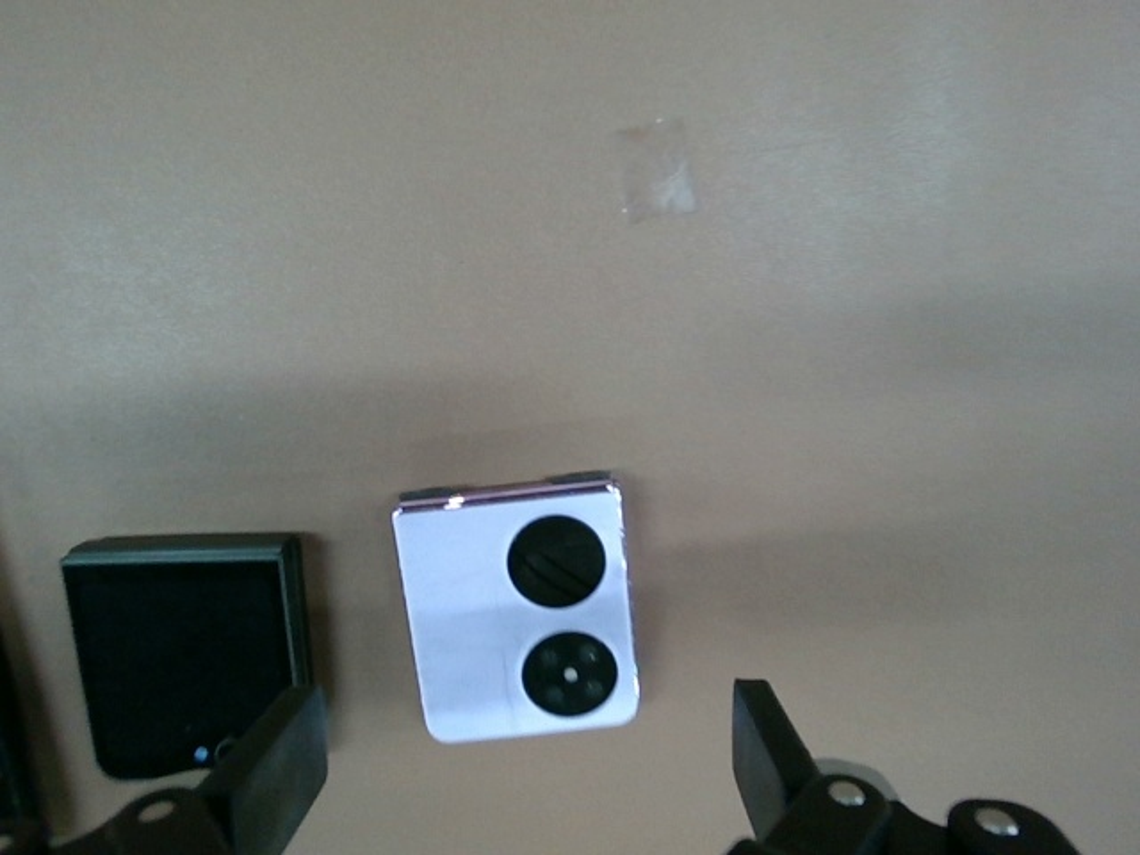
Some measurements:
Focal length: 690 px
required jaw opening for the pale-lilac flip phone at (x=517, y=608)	2.9 inches
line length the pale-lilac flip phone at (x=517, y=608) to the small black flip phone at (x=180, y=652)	4.5 inches
